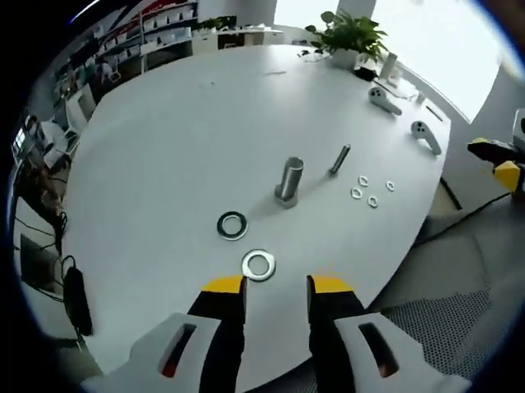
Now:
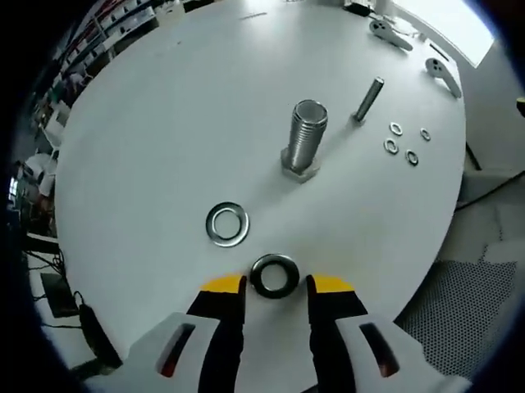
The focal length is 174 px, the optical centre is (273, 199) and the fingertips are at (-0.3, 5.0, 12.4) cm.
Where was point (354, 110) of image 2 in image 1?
[331, 166]
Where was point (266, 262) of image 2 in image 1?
[255, 254]
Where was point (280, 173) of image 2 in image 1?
[273, 199]
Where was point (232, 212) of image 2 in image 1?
[237, 219]
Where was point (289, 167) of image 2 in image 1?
[280, 196]
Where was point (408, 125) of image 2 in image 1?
[375, 178]
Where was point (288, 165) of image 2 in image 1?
[279, 195]
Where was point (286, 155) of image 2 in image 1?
[279, 189]
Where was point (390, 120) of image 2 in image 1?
[360, 174]
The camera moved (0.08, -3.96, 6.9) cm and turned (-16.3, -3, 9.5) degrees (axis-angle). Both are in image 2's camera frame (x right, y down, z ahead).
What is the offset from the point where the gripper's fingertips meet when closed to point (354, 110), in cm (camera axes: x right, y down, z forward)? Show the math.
Same point in image 1: (331, 166)
Lens distortion: too large to triangulate
Depth: about 16.1 cm
Right of the camera: about 9.0 cm
Down from the camera: about -9.9 cm
From the fingertips = (right, down, depth) - fingertips = (9.0, -9.9, 16.1) - (-0.3, 5.0, 12.4) = (9.3, -14.9, 3.7) cm
Between the fingers? no
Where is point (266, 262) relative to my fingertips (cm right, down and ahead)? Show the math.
Same point in image 1: (255, 254)
Lens distortion: small
With the camera's turn undone = (255, 254) rotated by (16.3, 3, -9.5) degrees = (270, 204)
Parallax in y = 204 - 262 = -58 px
Pixels from centre = 204 - 199 = 5 px
Depth = (focal length * move down - pixels from centre * move ahead) / parallax = (174 * (-3.96) - 5 * 6.9) / (-58) = (-689.04 - 34.5) / (-58) = -723.54 / (-58) = 12.5 cm
Right of the camera: about -0.5 cm
Down from the camera: about 4.7 cm
From the fingertips = (right, down, depth) - fingertips = (-0.5, 4.7, 12.5) - (-0.3, 5.0, 12.4) = (-0.2, -0.3, 0.1) cm
Between the fingers? yes
